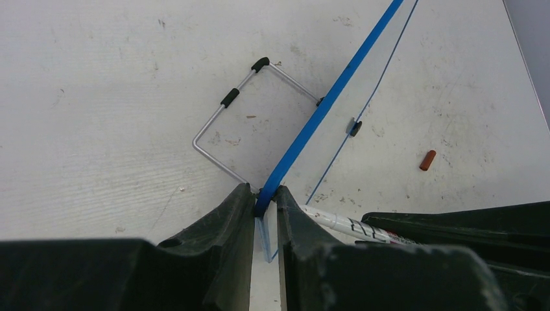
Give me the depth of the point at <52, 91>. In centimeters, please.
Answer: Close to 28.3 centimeters.
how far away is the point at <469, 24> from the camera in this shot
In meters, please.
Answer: Its depth is about 0.601 meters.
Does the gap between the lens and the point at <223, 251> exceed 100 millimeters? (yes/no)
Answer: no
